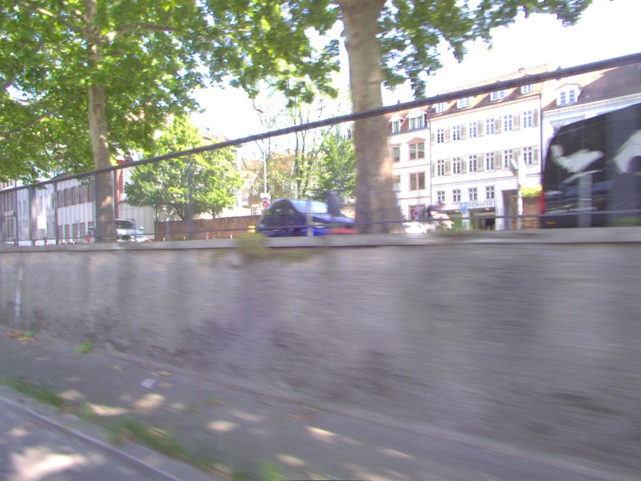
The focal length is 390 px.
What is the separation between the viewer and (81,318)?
5.47 m

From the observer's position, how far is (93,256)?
5.36 meters

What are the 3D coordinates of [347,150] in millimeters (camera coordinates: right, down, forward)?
(234, -761, 3483)

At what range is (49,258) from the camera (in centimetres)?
604

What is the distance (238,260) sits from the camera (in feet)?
12.8

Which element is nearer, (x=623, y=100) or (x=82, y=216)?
(x=623, y=100)

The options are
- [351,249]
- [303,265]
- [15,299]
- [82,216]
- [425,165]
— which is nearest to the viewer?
[351,249]

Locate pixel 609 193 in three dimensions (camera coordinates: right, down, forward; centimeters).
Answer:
(556, -87, 753)

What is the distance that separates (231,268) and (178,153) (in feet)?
5.26

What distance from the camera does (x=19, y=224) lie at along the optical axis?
6.92 m

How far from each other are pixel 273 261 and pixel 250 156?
3.51ft

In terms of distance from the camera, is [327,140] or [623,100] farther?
[327,140]

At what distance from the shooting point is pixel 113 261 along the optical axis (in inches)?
201

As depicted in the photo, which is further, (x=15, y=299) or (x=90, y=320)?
(x=15, y=299)

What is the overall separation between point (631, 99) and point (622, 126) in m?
0.19

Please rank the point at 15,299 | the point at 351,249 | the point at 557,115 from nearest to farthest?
1. the point at 557,115
2. the point at 351,249
3. the point at 15,299

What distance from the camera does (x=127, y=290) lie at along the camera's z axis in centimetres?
490

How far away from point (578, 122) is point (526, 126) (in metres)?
0.32

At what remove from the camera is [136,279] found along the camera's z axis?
4839mm

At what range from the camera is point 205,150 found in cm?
432

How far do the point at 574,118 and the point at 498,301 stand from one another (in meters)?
1.22

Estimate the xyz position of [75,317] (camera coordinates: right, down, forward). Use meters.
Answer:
(-3.46, 1.05, 5.56)

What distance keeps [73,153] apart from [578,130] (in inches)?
1061
